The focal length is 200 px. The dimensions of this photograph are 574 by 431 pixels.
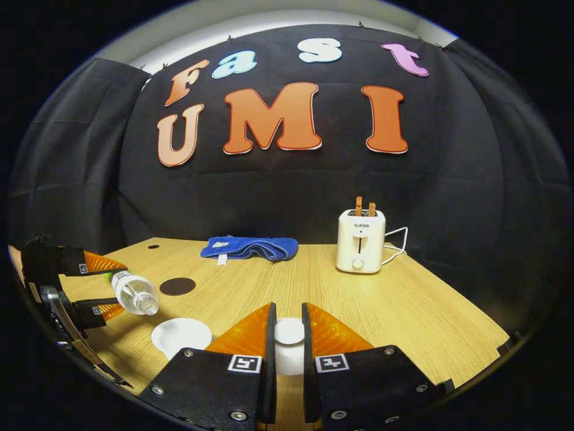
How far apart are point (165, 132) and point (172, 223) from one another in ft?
1.58

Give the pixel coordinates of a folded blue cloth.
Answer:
(252, 247)

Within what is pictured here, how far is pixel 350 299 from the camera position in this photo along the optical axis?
321 mm

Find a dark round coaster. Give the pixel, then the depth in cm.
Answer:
[176, 285], 38.7 cm

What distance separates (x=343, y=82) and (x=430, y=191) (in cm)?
51.8

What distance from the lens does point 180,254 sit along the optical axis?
616mm

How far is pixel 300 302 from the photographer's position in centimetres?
33.2

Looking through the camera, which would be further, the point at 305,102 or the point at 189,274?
the point at 305,102

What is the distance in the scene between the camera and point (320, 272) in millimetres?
464

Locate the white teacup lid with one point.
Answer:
[289,338]

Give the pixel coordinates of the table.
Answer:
(380, 310)

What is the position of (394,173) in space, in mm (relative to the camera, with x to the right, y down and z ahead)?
(347, -154, 531)

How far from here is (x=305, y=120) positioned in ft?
1.82

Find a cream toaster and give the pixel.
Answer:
(360, 240)

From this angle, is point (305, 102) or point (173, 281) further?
point (305, 102)

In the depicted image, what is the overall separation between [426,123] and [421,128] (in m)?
0.04

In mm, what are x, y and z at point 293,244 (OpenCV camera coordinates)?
(22, 114, 654)

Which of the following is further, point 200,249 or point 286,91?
point 200,249

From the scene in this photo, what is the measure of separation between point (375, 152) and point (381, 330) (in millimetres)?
545

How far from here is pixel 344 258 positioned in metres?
0.44

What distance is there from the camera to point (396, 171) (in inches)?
20.72

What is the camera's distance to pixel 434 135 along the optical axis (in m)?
0.45
